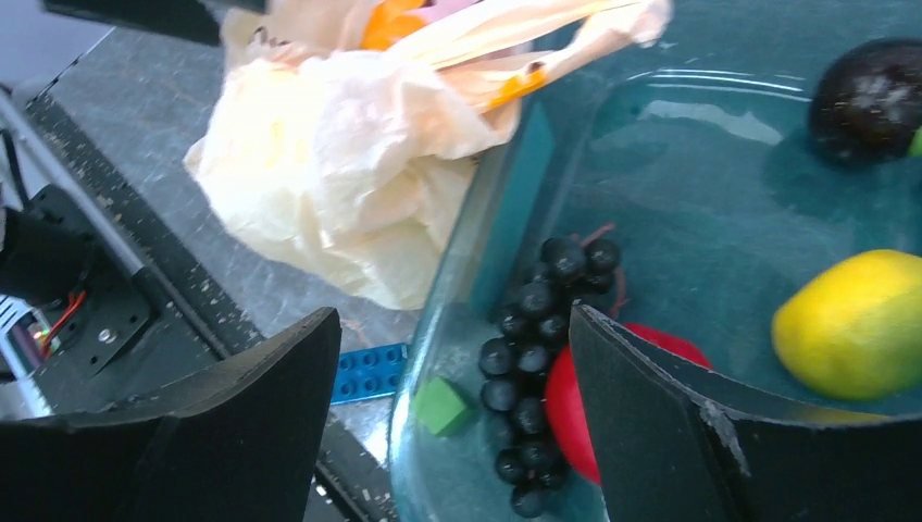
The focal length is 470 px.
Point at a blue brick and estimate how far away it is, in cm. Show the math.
Pixel: (370, 370)
Endpoints: (365, 349), (373, 399)
Apparent size = √((373 − 365)² + (399 − 349)²) = 51 px
Real size ≈ 3.1 cm
Distance from the camera = focal length × real size / apparent size = 470 × 3.1 / 51 = 28.6 cm
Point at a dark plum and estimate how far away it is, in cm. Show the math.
Pixel: (875, 98)
Endpoints: (864, 44), (864, 164)
Apparent size = 164 − 44 = 120 px
Real size ≈ 6.3 cm
Distance from the camera = focal length × real size / apparent size = 470 × 6.3 / 120 = 24.7 cm
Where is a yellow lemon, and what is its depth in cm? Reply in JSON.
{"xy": [859, 321], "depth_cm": 19.8}
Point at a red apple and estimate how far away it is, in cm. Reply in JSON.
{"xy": [565, 408], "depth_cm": 21.7}
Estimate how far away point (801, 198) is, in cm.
28.3
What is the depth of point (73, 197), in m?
0.43
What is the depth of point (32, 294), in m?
0.35
